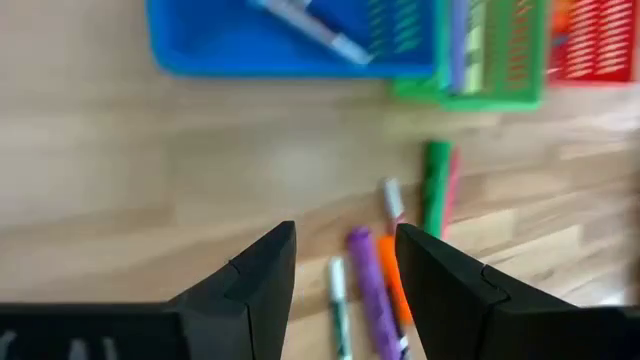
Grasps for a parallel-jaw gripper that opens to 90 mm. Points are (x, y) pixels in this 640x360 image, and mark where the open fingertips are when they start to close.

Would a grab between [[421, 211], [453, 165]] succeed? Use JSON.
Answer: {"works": false, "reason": "too_narrow"}

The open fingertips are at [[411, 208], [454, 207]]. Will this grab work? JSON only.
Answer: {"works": true}

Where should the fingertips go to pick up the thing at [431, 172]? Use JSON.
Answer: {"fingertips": [[415, 186], [458, 189]]}

